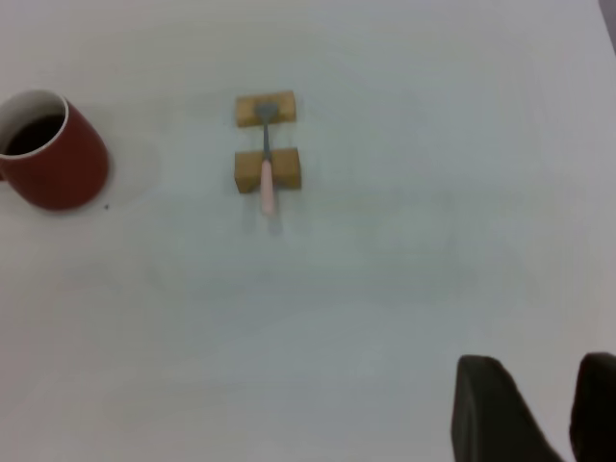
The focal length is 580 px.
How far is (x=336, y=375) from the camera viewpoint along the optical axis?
19.19 inches

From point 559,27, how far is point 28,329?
2.085ft

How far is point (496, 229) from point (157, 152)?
13.71 inches

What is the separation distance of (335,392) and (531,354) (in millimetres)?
164

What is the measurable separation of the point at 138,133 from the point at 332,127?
0.208 meters

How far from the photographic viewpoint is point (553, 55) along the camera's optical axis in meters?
0.644

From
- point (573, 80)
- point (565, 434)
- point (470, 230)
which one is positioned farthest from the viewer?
point (573, 80)

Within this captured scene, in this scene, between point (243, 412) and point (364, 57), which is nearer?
point (243, 412)

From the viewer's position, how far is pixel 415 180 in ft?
1.891

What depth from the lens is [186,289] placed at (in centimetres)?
53.6

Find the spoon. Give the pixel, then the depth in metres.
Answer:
[267,169], 0.550 metres

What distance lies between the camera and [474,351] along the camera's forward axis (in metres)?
0.489

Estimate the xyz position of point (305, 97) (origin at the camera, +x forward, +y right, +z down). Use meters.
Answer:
(0.639, 0.003, -0.151)

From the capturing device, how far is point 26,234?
1.889 feet

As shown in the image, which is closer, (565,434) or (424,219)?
(565,434)

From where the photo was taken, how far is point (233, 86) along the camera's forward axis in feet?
2.145

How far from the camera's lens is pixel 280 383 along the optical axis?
488mm

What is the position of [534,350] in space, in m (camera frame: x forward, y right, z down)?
(0.486, 0.191, 0.095)

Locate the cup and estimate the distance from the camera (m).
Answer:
[51,154], 0.521 m
